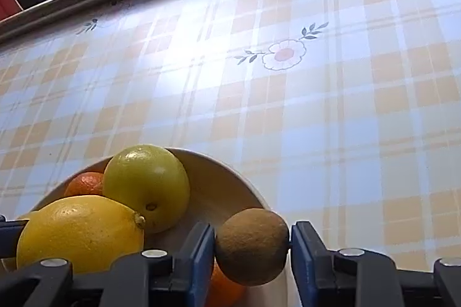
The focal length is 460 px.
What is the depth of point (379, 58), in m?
0.281
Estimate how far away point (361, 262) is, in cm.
9.4
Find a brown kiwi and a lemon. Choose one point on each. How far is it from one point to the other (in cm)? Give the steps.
Brown kiwi: pixel (253, 246), depth ≈ 13.2 cm
Lemon: pixel (83, 234), depth ≈ 18.4 cm
Offset across the image ≈ 7.3 cm
Depth offset = 18.4 − 13.2 = 5.2 cm
Straight-line distance = √(offset across the image² + depth offset²) = √(7.3² + 5.2²) = 9.0 cm
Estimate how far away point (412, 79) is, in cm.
26.1
